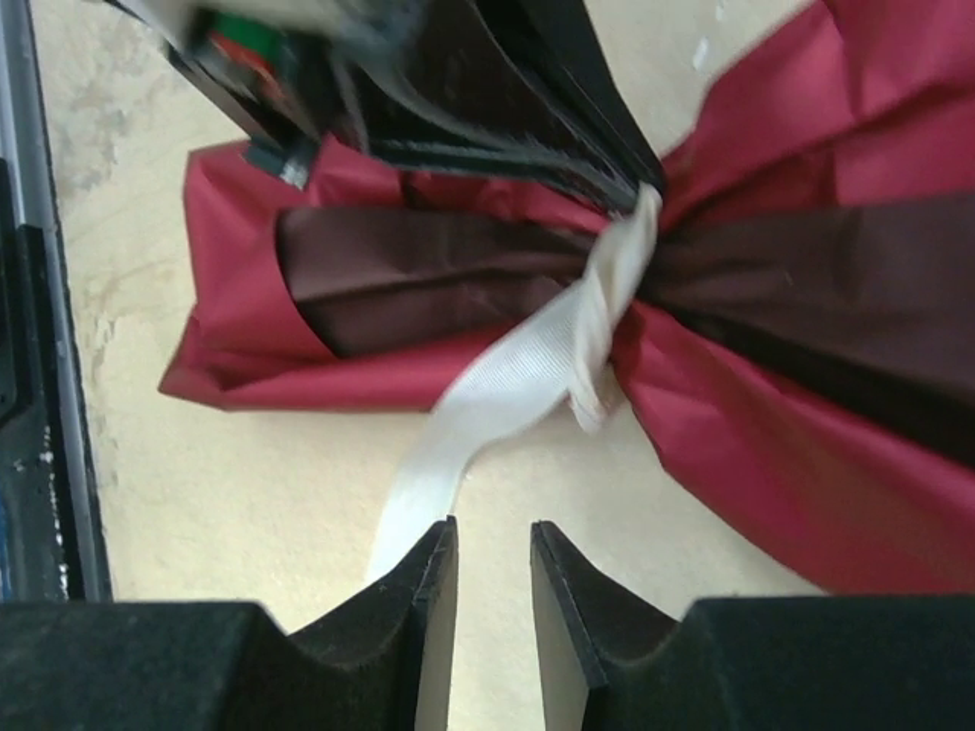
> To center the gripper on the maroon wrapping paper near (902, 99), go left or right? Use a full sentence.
To reach the maroon wrapping paper near (902, 99), the hand has to go right.
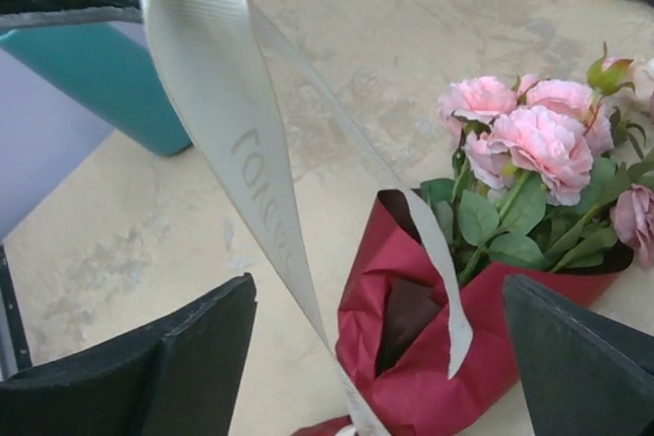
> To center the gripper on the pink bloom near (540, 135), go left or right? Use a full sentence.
To reach the pink bloom near (540, 135), the hand has to go right.
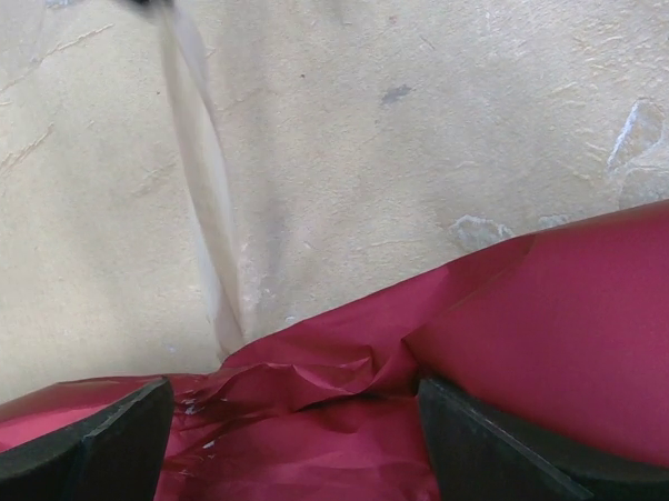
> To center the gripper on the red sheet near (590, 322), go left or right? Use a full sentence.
To reach the red sheet near (590, 322), the hand has to go right.
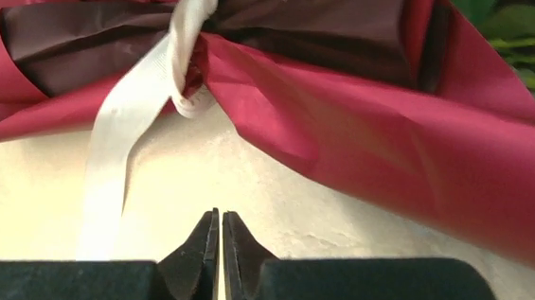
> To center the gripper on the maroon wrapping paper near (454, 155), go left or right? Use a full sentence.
To reach the maroon wrapping paper near (454, 155), the hand has to go right.
